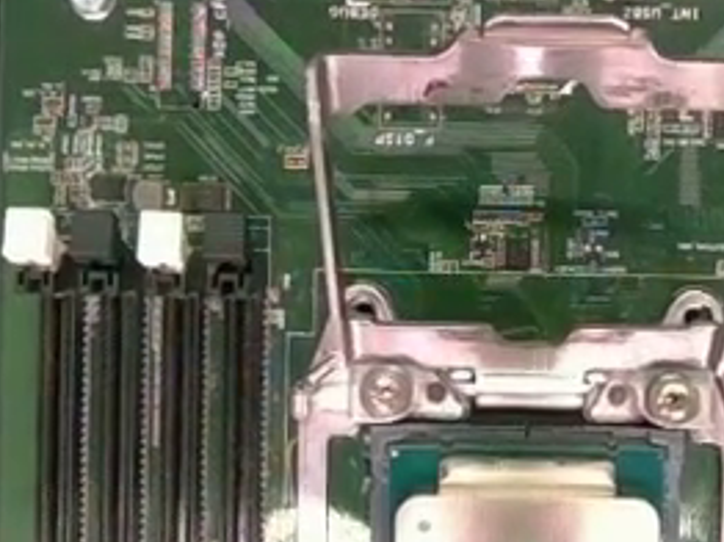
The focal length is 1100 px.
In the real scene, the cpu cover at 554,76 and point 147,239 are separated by 6.8 cm, point to point.
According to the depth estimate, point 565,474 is 17.7 cm from the camera.
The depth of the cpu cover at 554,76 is 17.2 cm.
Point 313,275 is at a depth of 18.6 cm.
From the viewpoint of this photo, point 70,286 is 18.2 cm away.
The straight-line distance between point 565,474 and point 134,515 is 7.1 cm.
